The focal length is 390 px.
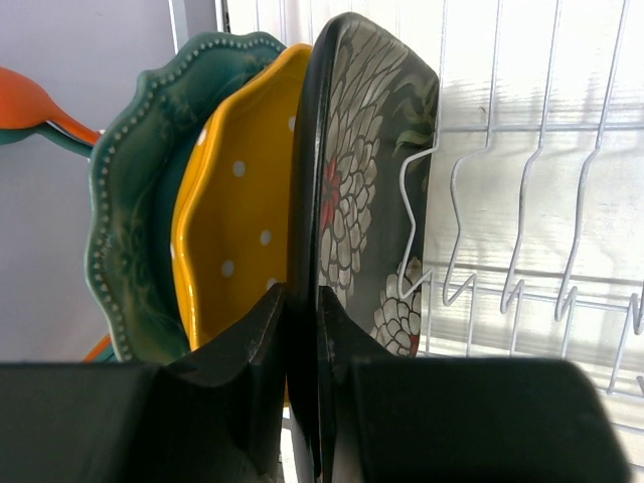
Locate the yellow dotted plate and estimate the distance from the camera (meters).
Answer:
[242,211], 0.176 meters

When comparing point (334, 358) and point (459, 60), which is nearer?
point (334, 358)

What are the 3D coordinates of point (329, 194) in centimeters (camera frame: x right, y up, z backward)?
(0.5, 2.1, -15.7)

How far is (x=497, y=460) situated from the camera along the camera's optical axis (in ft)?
0.09

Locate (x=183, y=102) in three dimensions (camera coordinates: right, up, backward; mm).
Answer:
(-57, 62, -166)

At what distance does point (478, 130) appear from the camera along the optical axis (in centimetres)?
26.5

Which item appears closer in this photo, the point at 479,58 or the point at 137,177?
the point at 137,177

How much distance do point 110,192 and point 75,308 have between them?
0.14 metres

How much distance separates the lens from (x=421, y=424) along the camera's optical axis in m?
0.03

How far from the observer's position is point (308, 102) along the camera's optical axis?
0.11 meters

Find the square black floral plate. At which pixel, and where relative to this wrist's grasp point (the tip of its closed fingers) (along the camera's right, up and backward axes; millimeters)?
[367, 171], offset (29, 53, -37)

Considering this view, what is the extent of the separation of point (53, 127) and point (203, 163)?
0.347 feet

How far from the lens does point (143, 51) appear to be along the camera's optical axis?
0.930ft

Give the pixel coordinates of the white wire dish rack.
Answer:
[522, 231]

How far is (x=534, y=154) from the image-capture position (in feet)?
0.83

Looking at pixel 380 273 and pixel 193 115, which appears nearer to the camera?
pixel 193 115

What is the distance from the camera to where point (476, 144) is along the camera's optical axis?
270 millimetres

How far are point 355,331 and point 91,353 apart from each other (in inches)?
8.19

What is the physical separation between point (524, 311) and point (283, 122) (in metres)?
0.23

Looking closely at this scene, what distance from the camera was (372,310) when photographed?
22.1 cm
